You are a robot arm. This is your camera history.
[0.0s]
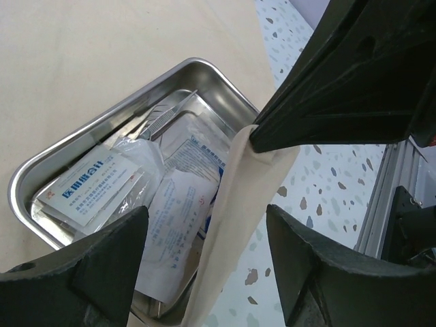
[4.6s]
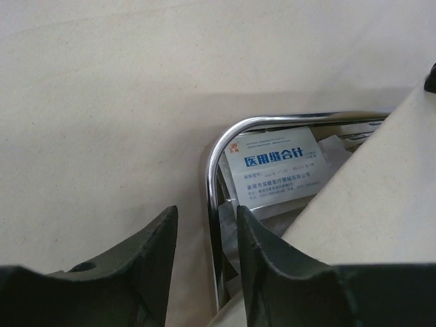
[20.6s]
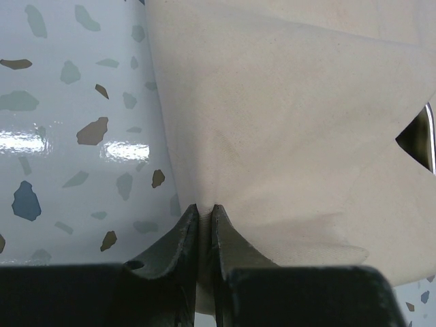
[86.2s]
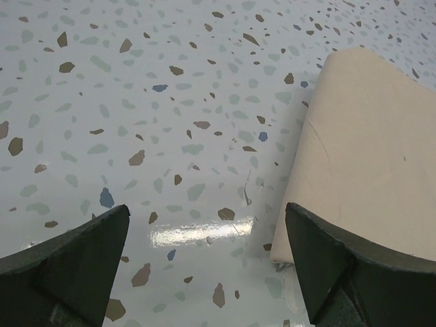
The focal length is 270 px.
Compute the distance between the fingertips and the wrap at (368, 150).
22.3 cm
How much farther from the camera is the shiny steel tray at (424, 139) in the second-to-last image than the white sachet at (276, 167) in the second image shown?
11.1 cm
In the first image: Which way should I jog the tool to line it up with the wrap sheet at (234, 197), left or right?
right
